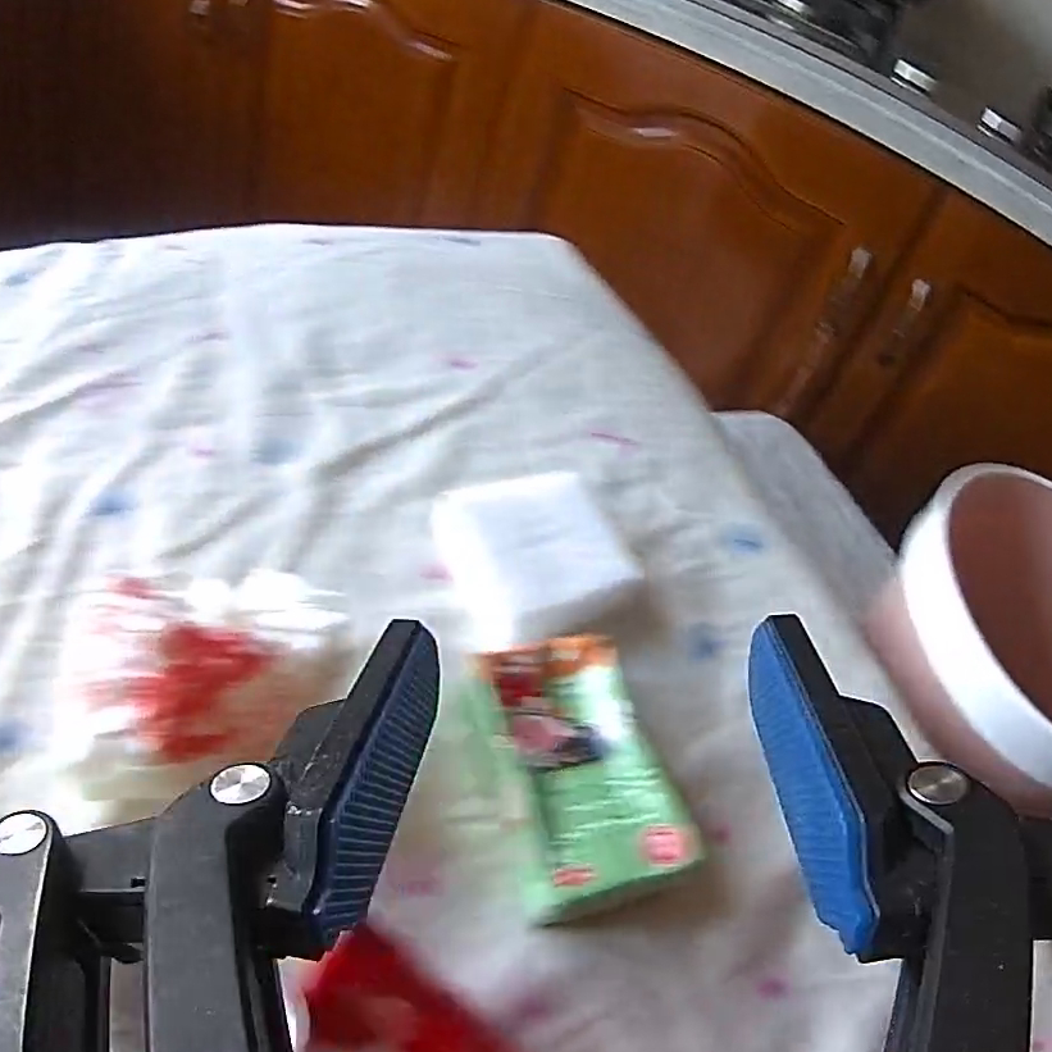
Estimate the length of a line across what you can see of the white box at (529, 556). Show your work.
Actual size ≈ 6.6 cm
Edge pixels: (446, 579), (617, 534)
Size in pixels = √((617 - 446)² + (579 - 534)²) = 177 px
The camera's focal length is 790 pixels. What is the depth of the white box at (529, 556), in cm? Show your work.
Depth = focal length · actual size / size in pixels = 790 · 6.6 / 177 = 29.5 cm
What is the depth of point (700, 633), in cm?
30.0
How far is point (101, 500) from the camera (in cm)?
25.8
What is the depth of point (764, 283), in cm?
80.2
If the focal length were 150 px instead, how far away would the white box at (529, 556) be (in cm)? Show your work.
Depth = focal length · actual size / size in pixels = 150 · 6.6 / 177 = 5.6 cm
